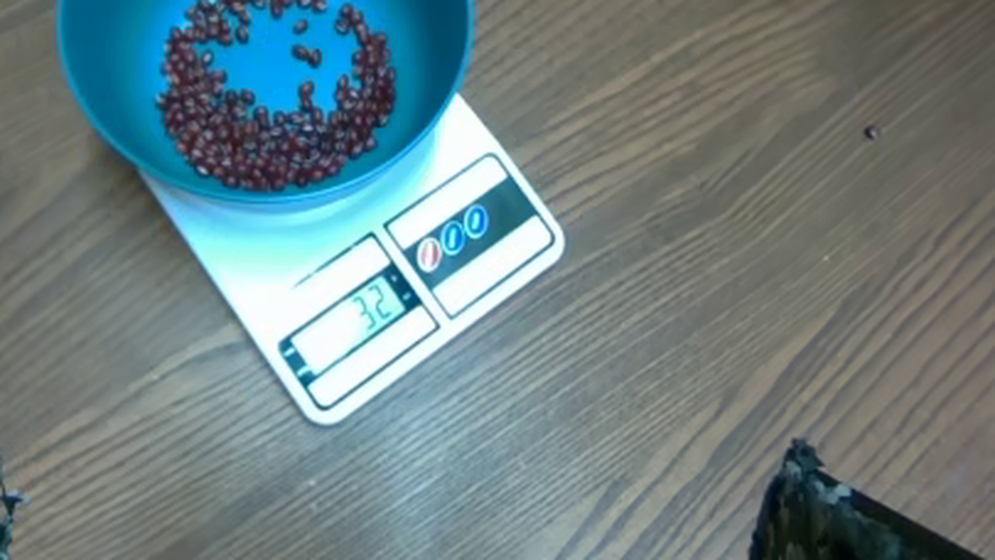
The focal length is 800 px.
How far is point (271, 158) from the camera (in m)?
0.363
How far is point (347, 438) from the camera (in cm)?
37.1
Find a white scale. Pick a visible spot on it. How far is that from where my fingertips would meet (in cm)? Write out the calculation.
Where the fingertips would meet: pixel (381, 501), depth ≈ 9.5 cm
White scale: pixel (362, 276), depth ≈ 37.5 cm
Ahead = object depth - fingertip depth = 37.5 - 9.5 = 28.0 cm
Right of the fingertips ≈ -1.2 cm
Down from the fingertips ≈ -0.7 cm
Total distance = √(ahead² + right² + down²) = √(28.0² + (-1.2)² + (-0.7)²) = 28.0 cm
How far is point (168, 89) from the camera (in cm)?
37.3
